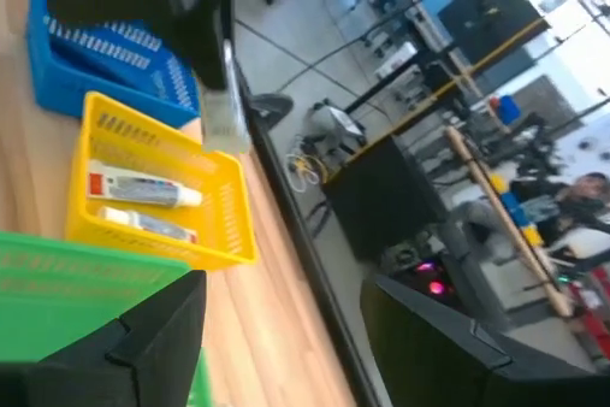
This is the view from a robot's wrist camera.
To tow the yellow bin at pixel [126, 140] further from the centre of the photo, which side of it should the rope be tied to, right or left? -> left
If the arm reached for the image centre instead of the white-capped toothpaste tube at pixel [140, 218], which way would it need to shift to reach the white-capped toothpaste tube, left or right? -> left
